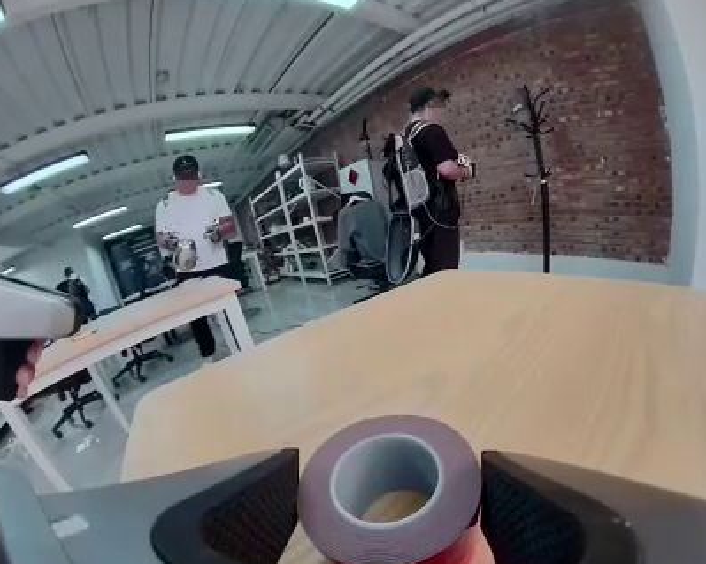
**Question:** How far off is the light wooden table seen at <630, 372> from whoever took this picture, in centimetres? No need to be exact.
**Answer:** About 13 cm.

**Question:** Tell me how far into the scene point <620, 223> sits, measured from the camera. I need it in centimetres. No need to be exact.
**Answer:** About 150 cm.

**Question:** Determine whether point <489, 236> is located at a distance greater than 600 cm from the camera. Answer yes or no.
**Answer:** No.

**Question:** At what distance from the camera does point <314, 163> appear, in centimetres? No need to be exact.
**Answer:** About 398 cm.

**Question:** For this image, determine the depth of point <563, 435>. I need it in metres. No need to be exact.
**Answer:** About 0.11 m.

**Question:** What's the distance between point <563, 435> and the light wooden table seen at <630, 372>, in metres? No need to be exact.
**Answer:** About 0.09 m.

